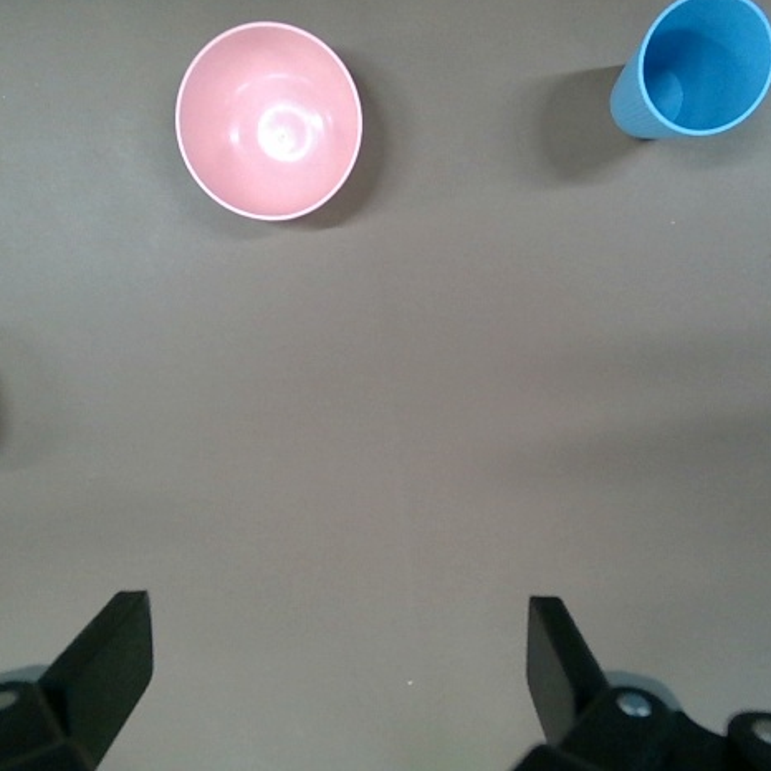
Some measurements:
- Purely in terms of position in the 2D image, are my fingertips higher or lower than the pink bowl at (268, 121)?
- lower
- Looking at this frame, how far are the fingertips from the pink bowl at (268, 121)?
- 43.1 cm
